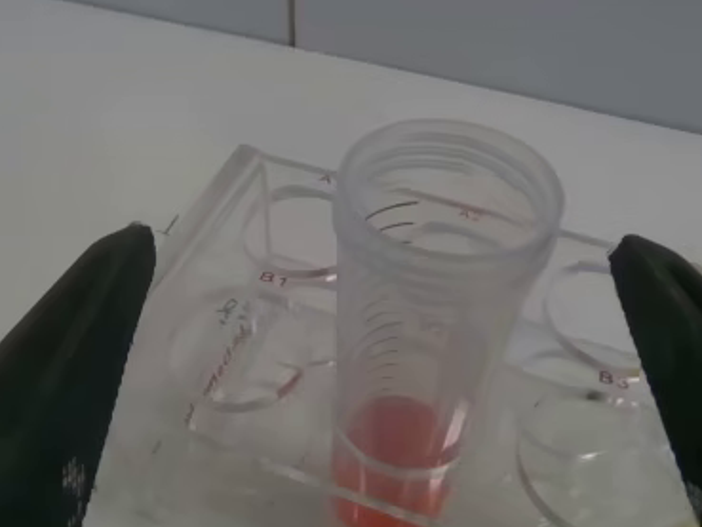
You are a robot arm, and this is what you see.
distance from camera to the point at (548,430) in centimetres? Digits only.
18.5
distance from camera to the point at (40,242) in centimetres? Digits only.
23.9
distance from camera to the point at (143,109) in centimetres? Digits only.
30.3
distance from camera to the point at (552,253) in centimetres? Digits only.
24.0
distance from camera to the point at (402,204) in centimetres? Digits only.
26.3
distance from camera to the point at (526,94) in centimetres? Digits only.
32.1
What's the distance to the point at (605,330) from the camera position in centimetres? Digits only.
21.7
